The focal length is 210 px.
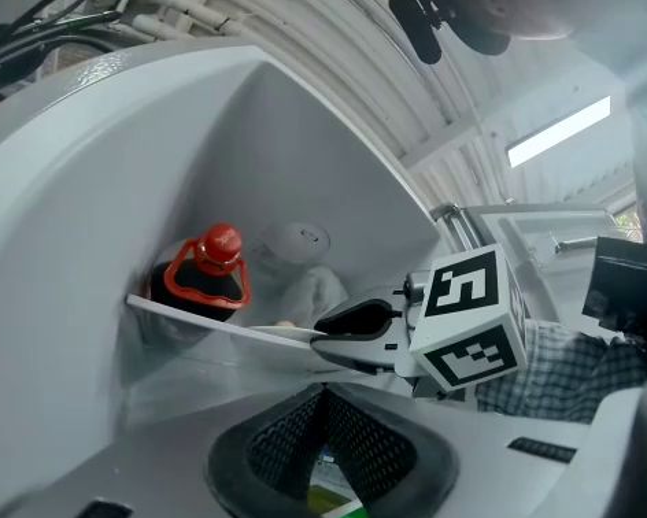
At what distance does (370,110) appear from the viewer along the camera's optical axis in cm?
143.0

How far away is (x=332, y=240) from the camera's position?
0.392 metres

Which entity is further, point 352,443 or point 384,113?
point 384,113

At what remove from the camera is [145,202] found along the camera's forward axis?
12.2 cm

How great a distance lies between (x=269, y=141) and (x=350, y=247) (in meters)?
0.241

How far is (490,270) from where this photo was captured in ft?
0.378

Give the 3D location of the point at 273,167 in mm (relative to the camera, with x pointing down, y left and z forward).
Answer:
(-128, 69, 275)

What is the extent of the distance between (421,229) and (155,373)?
57.4 centimetres

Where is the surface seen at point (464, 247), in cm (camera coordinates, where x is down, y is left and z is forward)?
(-2.6, -26.4, 34.6)

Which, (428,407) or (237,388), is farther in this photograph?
(237,388)

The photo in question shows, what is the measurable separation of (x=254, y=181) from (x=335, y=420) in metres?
0.303

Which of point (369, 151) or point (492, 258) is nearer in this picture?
point (492, 258)

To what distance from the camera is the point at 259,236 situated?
37.8 cm

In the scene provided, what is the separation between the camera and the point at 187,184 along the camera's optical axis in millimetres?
220

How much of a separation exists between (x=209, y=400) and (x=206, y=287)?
13.15 inches

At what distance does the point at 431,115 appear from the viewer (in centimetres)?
142.7

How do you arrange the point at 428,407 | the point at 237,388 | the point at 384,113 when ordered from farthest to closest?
1. the point at 384,113
2. the point at 237,388
3. the point at 428,407

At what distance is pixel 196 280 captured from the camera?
15.3 centimetres

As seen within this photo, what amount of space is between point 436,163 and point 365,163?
1979mm

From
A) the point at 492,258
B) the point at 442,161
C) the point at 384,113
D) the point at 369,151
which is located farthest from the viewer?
the point at 442,161

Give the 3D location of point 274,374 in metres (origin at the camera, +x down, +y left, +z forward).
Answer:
(0.278, 0.119, 0.445)

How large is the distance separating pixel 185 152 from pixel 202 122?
3.1 cm

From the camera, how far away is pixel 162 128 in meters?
0.091
